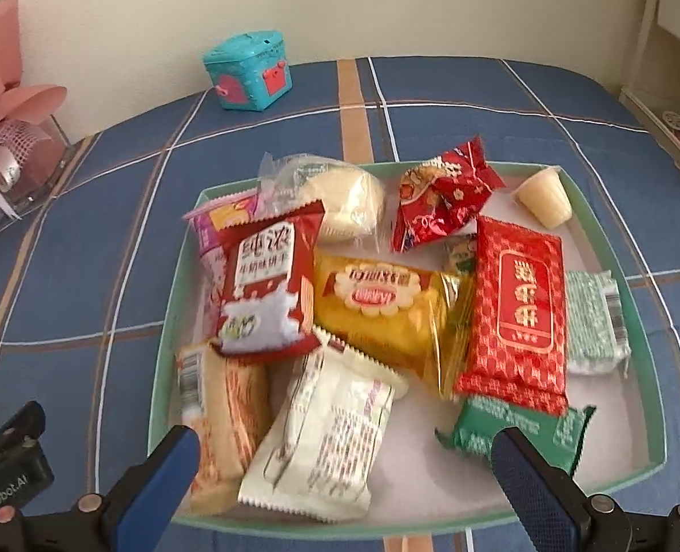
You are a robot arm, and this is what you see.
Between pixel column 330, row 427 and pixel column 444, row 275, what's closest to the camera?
pixel column 330, row 427
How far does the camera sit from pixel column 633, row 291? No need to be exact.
roughly 20 cm
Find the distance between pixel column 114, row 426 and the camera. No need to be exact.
roughly 19 cm
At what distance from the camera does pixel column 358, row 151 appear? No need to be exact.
roughly 30 cm
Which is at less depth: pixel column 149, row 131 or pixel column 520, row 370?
pixel column 520, row 370
